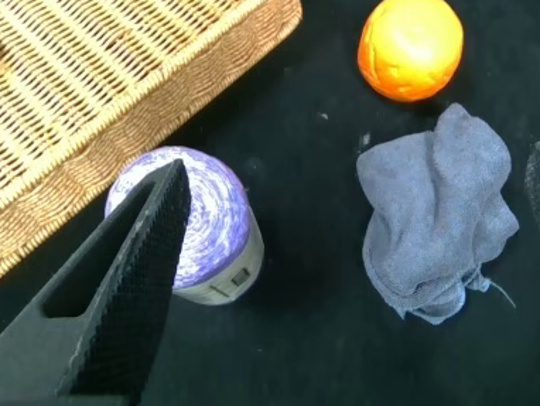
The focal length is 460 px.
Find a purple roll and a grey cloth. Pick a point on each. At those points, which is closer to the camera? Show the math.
Purple roll: at (221, 258), depth ≈ 19.3 cm
Grey cloth: at (434, 173), depth ≈ 27.6 cm
Compare the depths: 19.3 < 27.6
Closer to the camera: purple roll
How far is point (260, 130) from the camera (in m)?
0.328
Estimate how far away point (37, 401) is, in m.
0.061
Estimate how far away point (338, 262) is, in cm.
30.3
